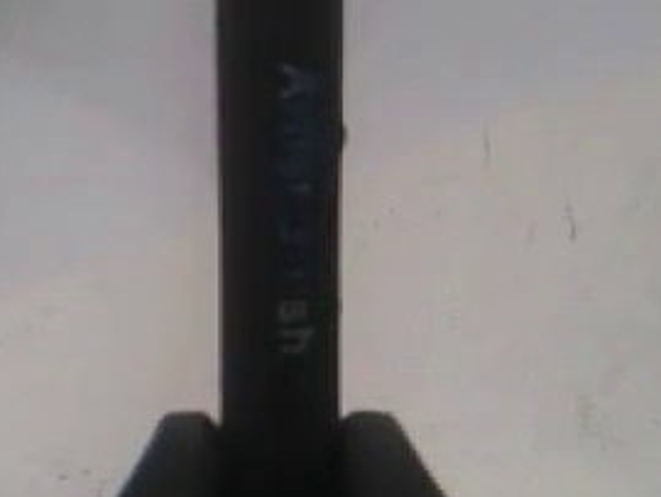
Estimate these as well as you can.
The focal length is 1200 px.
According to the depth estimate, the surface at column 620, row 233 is 188 mm from the camera.
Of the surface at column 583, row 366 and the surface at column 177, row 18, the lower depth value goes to the surface at column 177, row 18.
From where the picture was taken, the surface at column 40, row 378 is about 169 mm away.
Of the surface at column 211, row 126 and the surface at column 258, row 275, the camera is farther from the surface at column 211, row 126.
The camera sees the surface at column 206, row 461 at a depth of 105 mm.
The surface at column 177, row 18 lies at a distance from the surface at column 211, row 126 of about 16 mm.
